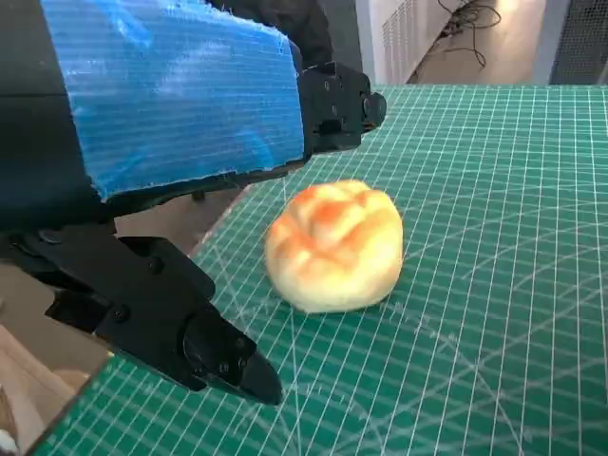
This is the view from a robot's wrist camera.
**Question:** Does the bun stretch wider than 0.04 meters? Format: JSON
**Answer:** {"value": true}

